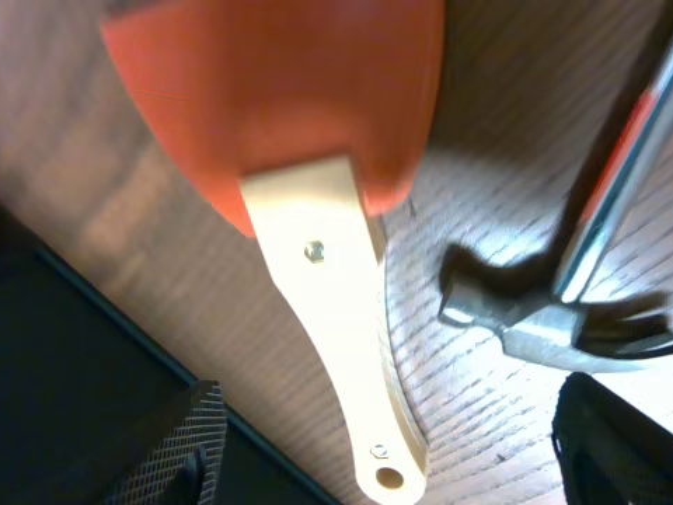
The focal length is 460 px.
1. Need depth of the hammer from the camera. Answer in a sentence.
I'd say 130 mm.
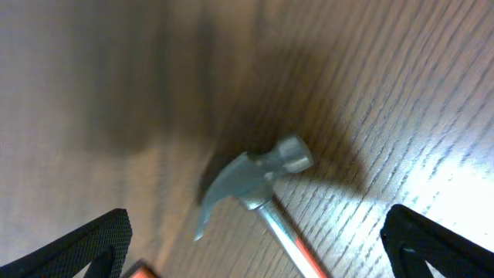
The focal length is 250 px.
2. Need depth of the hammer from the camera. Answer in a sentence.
I'd say 113 mm.
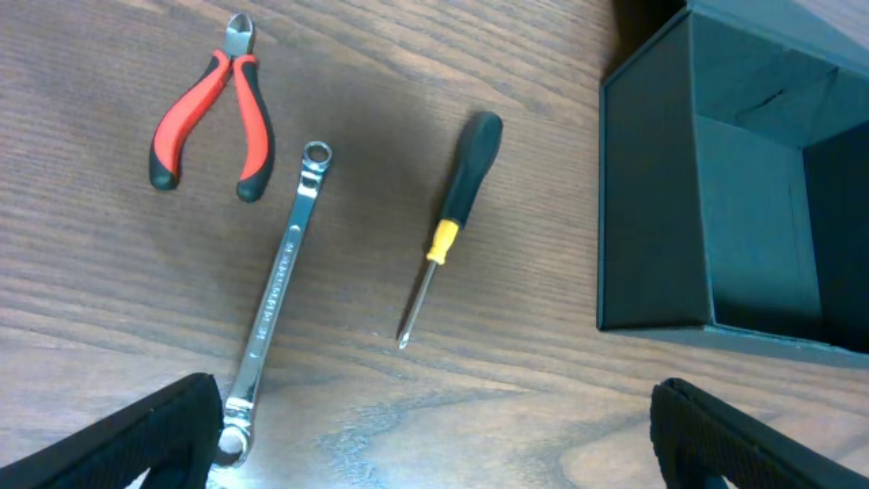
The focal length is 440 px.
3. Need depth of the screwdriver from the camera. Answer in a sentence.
I'd say 263 mm.
